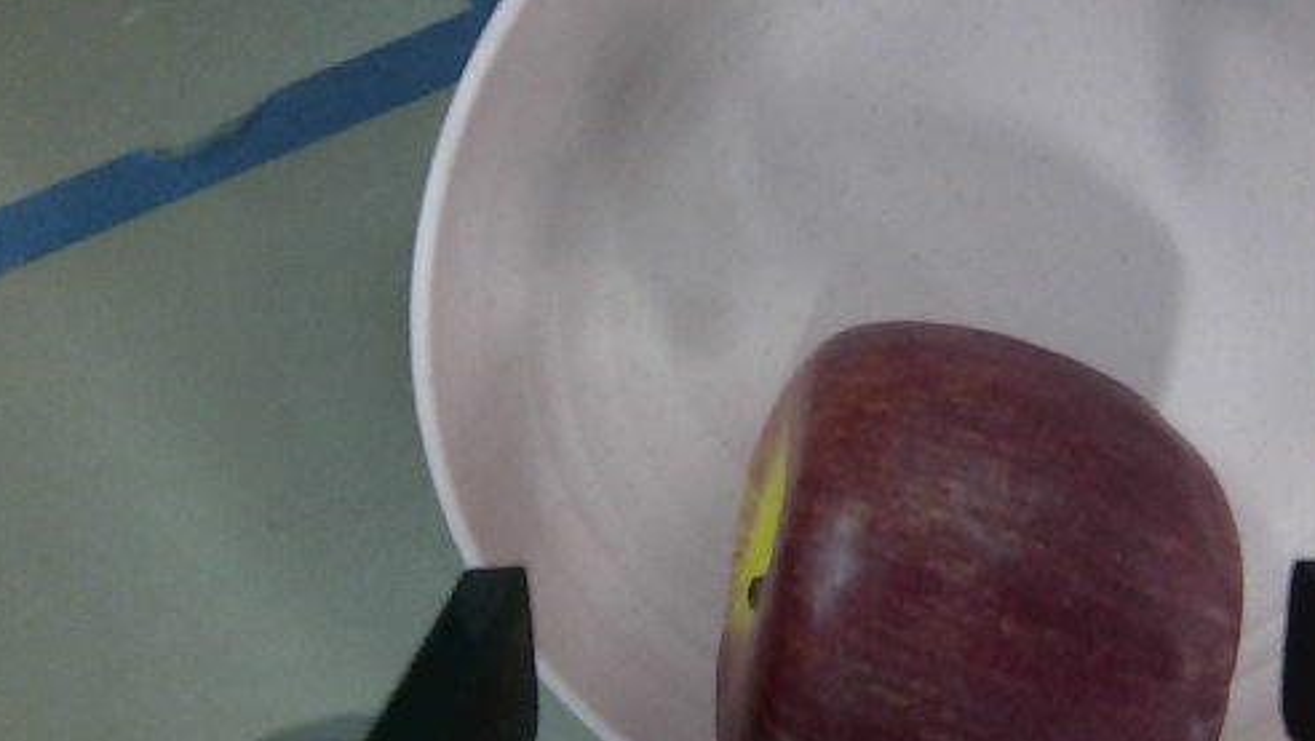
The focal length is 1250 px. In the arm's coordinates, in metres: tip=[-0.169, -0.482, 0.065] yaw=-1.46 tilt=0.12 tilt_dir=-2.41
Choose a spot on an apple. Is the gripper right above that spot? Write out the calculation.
Apple: pixel (984, 619)
Going straight down, the gripper lands at: (908, 591)
Offset right in the picture ≈ 0.008 m
Offset up in the picture ≈ 0.002 m
Picture right, in the arm's axes = (cos(yaw), sin(yaw)) = (cos(-1.46), sin(-1.46)) = (0.111, -0.994)
Picture up, in the arm's axes = (-sin(yaw), cos(yaw)) = (0.994, 0.111)
Move = offset right × picture right + offset up × picture up = 0.008 × (0.111, -0.994) + 0.002 × (0.994, 0.111) = (0.003, -0.008) m
Goal = tip + move = (-0.169, -0.482) + (0.003, -0.008) = (-0.166, -0.490) m
Distance to move = √(0.003² + (-0.008)²) = 0.009 m
Lined up (within 0.02 m)? 0.009 < 0.02, so yes
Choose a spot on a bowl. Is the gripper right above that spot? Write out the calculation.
Bowl: pixel (1121, 12)
Going straight down, the gripper lands at: (908, 591)
Offset right in the picture ≈ 0.043 m
Offset up in the picture ≈ 0.066 m
Picture right, in the arm's axes = (cos(yaw), sin(yaw)) = (cos(-1.46), sin(-1.46)) = (0.111, -0.994)
Picture up, in the arm's axes = (-sin(yaw), cos(yaw)) = (0.994, 0.111)
Move = offset right × picture right + offset up × picture up = 0.043 × (0.111, -0.994) + 0.066 × (0.994, 0.111) = (0.070, -0.035) m
Goal = tip + move = (-0.169, -0.482) + (0.070, -0.035) = (-0.099, -0.517) m
Distance to move = √(0.070² + (-0.035)²) = 0.078 m
Lined up (within 0.02 m)? 0.078 ≥ 0.02, so no
